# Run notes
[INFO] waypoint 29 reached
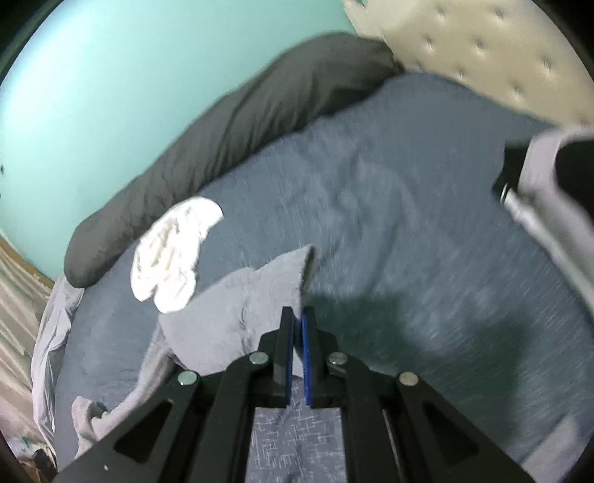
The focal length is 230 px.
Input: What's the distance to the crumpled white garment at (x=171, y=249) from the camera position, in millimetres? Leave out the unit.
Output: 544
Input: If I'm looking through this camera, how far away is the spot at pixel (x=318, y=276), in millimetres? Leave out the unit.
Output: 318
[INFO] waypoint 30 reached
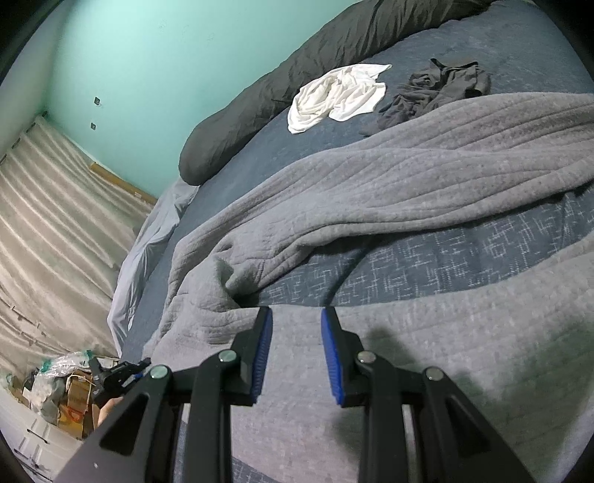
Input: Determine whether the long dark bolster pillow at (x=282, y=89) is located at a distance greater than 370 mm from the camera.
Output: yes
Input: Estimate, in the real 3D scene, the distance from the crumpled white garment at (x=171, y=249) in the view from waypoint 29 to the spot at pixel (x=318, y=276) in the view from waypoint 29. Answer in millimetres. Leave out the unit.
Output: 427
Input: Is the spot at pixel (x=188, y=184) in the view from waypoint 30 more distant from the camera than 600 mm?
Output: yes
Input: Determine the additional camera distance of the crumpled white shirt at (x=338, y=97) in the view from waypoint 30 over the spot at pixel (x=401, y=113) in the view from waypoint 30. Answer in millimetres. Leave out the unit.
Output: 210
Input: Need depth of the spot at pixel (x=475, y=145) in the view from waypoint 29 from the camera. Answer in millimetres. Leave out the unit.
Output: 294
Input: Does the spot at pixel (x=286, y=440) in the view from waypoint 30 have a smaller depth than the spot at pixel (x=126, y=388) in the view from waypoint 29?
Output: yes
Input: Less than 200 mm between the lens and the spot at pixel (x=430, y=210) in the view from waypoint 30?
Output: yes
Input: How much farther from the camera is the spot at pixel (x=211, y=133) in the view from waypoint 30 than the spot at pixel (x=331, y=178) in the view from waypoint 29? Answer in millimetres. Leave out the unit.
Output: 521
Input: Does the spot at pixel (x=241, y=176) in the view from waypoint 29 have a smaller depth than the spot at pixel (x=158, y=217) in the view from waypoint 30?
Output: yes
